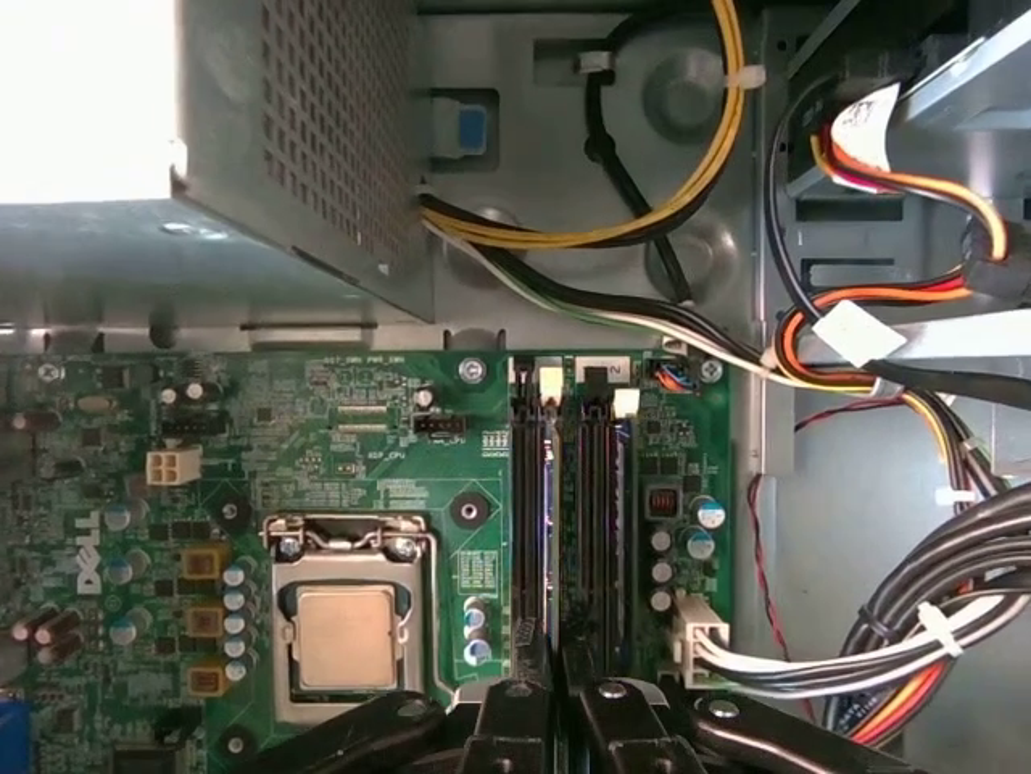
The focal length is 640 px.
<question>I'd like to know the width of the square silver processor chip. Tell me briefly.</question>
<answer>About 0.031m across.</answer>
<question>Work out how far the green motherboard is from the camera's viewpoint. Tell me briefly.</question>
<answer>I'd say 0.198m.</answer>
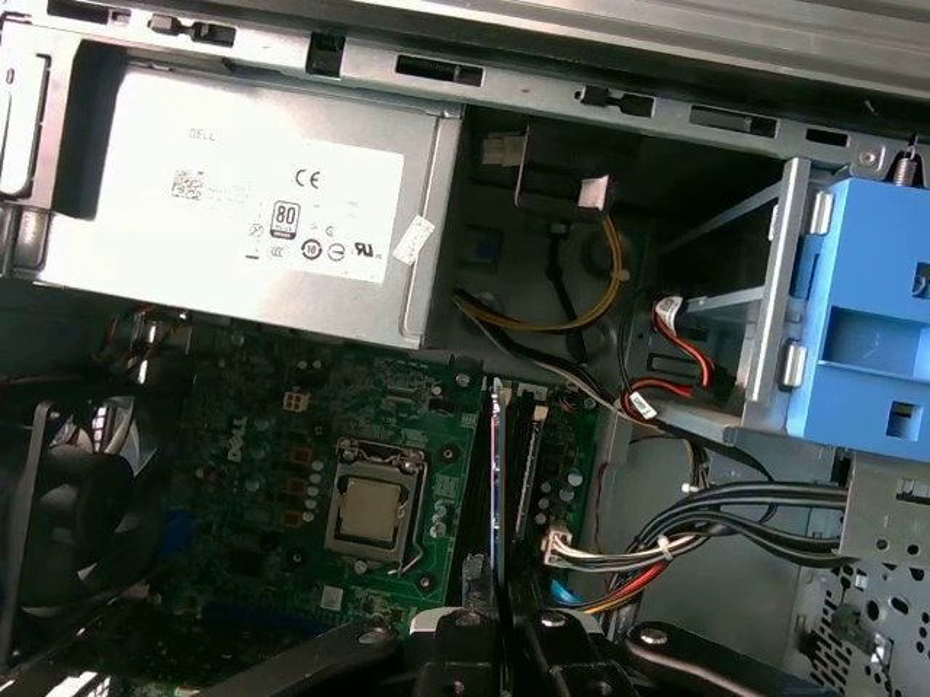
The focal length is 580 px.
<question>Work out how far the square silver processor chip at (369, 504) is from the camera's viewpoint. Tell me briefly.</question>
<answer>I'd say 0.324m.</answer>
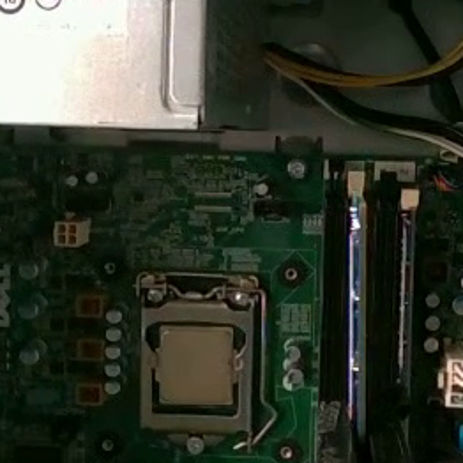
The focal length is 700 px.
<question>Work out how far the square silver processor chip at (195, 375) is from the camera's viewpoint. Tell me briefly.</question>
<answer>I'd say 0.284m.</answer>
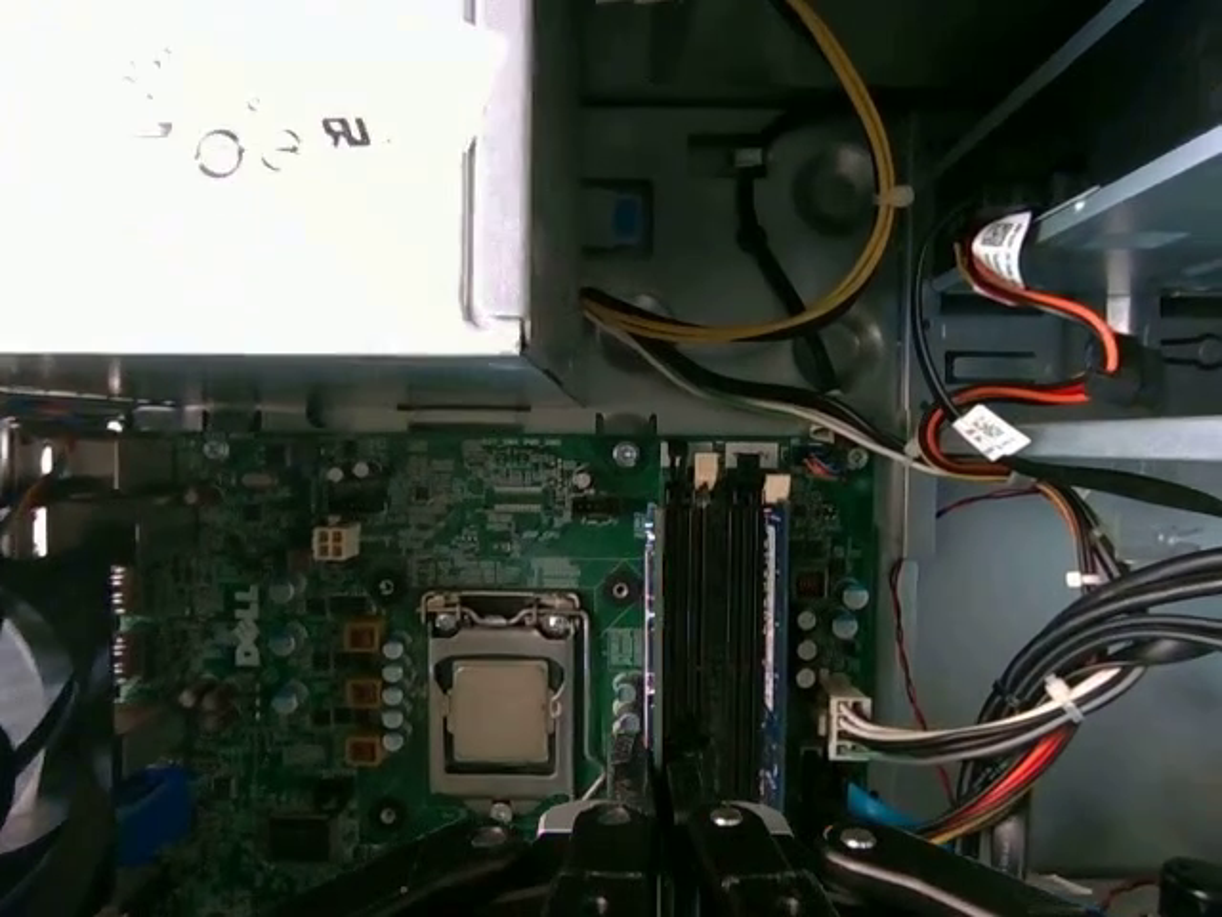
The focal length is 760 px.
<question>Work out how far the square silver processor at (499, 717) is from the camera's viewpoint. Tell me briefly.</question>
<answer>I'd say 0.237m.</answer>
